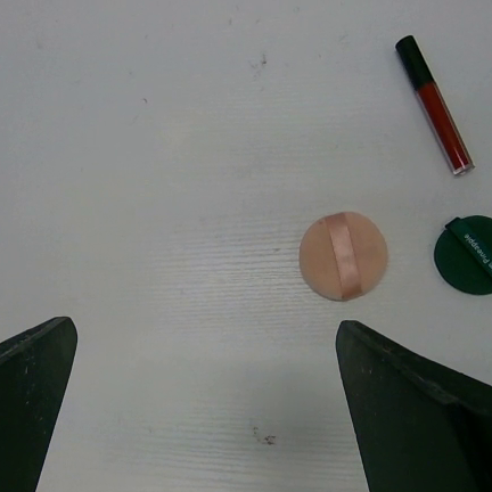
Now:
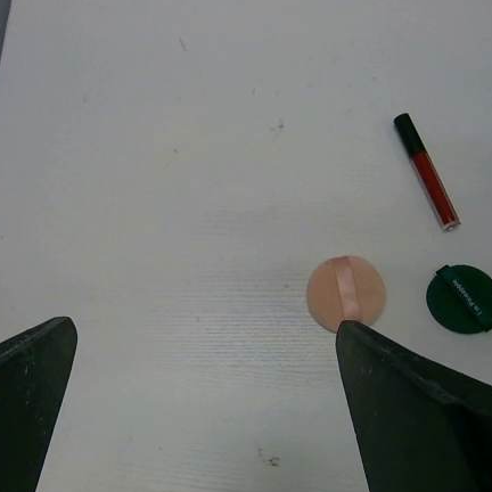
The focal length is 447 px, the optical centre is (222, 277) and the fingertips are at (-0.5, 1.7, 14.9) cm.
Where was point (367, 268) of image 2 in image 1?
[366, 225]
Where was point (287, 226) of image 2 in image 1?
[275, 180]
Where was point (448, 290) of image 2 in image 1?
[458, 247]
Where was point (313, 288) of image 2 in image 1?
[306, 252]
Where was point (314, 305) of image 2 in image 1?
[308, 271]
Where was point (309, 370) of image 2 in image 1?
[304, 342]
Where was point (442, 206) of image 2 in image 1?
[453, 147]
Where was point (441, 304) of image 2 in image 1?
[451, 262]
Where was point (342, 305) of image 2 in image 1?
[339, 269]
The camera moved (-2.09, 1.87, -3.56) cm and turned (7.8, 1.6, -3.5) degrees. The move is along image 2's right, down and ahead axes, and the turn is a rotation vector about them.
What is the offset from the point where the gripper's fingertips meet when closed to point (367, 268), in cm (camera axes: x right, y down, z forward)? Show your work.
In image 1: (366, 225)
Lens distortion: small
Without the rotation = (366, 225) rotated by (-7.8, -1.6, 3.5) degrees = (353, 295)
Shift in y = 295 - 268 = 27 px
Pixels from centre = 295 - 277 = 18 px
Depth = (focal length · move down - pixels from centre · move ahead) / shift = (447 · 1.87 - 18 · (-3.56)) / 27 = (835.89 - (-64.08)) / 27 = 899.97 / 27 = 33.3 cm
Right of the camera = (x - centre x) · depth / focal length = (367 - 222) · 33.3 / 447 = 10.8 cm
Down from the camera = (y - centre y) · depth / focal length = (268 - 277) · 33.3 / 447 = -0.7 cm
Offset = (right, down, depth) - fingertips = (10.8, -0.7, 33.3) - (-0.5, 1.7, 14.9) = (11.3, -2.4, 18.4) cm
Between the fingers? no
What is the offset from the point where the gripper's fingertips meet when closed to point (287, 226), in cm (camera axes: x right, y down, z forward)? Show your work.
In image 1: (275, 180)
Lens distortion: small
Without the rotation = (275, 180) rotated by (-7.8, -1.6, 3.5) degrees = (265, 245)
Shift in x = 265 - 287 = -22 px
Pixels from centre = 265 - 222 = 43 px
Depth = (focal length · move right - pixels from centre · move ahead) / shift = (447 · (-2.09) - 43 · (-3.56)) / (-22) = (-934.23 - (-153.08)) / (-22) = -781.15 / (-22) = 35.5 cm
Right of the camera = (x - centre x) · depth / focal length = (287 - 222) · 35.5 / 447 = 5.2 cm
Down from the camera = (y - centre y) · depth / focal length = (226 - 277) · 35.5 / 447 = -4.1 cm
Offset = (right, down, depth) - fingertips = (5.2, -4.1, 35.5) - (-0.5, 1.7, 14.9) = (5.7, -5.8, 20.6) cm
Between the fingers? no
